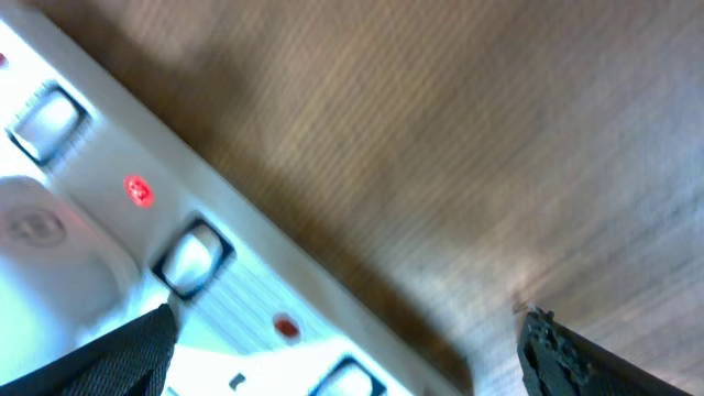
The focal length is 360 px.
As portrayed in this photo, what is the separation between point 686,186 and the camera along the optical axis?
0.262 feet

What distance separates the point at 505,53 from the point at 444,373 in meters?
0.090

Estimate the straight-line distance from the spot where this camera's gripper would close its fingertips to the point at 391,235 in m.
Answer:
0.028

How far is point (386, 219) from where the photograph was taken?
100 millimetres

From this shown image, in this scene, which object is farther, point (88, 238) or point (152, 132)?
point (152, 132)

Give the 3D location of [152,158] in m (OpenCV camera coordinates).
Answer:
(-0.052, -0.010, 0.094)

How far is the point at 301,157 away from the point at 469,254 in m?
0.054

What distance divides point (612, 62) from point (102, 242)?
0.123m

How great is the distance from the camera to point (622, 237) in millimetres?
86

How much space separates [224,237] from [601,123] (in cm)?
9.5

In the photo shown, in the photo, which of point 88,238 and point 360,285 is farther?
point 360,285

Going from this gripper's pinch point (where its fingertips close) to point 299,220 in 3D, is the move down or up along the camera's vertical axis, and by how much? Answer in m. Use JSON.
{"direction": "up", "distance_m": 0.028}

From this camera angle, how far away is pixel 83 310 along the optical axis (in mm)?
74

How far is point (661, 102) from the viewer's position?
0.077 m

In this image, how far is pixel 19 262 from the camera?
6.8 cm

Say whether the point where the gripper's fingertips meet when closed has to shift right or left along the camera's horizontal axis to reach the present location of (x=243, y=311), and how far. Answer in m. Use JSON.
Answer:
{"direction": "left", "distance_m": 0.027}

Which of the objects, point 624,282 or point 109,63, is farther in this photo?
point 109,63

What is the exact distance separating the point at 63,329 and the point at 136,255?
2.4 cm

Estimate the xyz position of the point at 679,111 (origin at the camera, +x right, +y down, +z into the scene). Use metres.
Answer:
(0.072, -0.019, 0.077)

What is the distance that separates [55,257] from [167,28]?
7.0cm

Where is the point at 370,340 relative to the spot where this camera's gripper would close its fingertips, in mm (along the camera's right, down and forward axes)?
(6, 4, 3)

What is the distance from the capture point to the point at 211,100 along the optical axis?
105mm

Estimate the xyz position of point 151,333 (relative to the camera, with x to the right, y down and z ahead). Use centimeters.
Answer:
(-4.6, 3.2, 8.3)

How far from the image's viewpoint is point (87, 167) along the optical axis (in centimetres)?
9.4

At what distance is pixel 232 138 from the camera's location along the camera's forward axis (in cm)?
10.6
